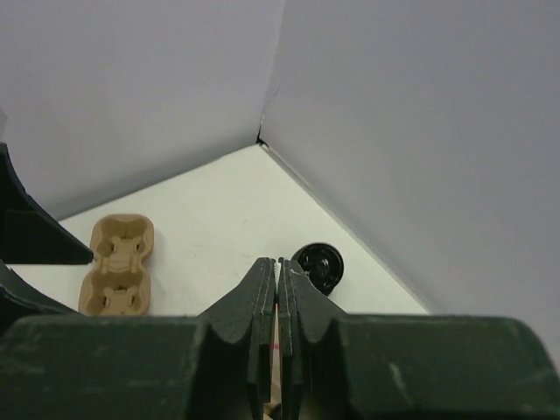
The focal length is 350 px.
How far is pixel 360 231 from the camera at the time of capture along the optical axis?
811mm

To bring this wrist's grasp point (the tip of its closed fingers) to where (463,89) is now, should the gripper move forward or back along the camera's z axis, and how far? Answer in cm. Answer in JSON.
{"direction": "forward", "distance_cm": 37.1}

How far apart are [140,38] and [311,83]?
351 millimetres

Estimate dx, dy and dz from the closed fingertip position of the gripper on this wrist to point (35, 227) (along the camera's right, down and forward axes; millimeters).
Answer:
(-193, -3, 126)

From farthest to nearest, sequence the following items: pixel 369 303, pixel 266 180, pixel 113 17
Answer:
pixel 266 180 > pixel 369 303 > pixel 113 17

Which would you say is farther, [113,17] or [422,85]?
[422,85]

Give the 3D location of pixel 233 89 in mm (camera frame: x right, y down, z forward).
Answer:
(-103, -272, 786)

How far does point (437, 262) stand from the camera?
27.03 inches

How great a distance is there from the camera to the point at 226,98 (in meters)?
0.79

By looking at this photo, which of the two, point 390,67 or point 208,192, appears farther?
point 208,192

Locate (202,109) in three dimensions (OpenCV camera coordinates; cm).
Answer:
(-16.9, -22.2, 77.0)

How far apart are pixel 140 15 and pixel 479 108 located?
0.55 metres

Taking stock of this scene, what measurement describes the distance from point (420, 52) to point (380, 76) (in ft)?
0.28

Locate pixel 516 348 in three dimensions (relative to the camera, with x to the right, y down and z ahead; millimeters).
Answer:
(22, 13, 32)

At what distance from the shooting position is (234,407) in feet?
0.20

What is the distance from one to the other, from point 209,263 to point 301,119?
1.302ft

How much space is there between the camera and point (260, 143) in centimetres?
97.3

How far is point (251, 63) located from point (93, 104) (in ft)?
1.13

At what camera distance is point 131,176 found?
0.77m

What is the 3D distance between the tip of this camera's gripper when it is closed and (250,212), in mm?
646

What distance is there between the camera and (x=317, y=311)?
86 millimetres

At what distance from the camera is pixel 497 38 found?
0.46 meters

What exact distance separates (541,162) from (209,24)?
58.8 cm

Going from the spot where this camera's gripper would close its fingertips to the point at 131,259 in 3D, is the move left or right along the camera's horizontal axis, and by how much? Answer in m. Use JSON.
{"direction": "left", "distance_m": 0.253}

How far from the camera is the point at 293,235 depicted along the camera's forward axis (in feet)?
2.55

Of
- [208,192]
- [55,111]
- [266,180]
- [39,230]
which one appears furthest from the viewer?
[266,180]

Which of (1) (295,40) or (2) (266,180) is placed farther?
(2) (266,180)
